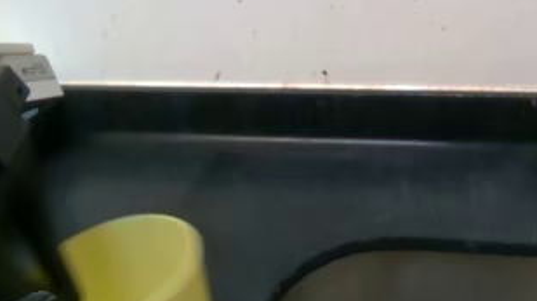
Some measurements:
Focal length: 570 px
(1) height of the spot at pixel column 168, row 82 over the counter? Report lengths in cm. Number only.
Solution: 4.8
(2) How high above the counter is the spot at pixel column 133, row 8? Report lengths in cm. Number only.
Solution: 11.6
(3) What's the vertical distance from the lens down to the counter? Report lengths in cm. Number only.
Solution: 24.1
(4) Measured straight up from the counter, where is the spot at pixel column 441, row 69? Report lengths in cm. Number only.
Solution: 6.4
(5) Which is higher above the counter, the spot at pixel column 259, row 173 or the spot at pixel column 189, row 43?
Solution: spot at pixel column 189, row 43
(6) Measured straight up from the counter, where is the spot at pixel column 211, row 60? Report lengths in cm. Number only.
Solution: 6.9
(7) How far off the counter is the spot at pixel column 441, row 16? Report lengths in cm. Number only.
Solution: 10.8
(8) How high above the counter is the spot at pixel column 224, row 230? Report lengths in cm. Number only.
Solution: 0.0
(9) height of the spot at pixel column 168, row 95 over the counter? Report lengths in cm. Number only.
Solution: 4.0
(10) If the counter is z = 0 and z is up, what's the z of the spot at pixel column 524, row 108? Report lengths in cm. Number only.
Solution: 3.6
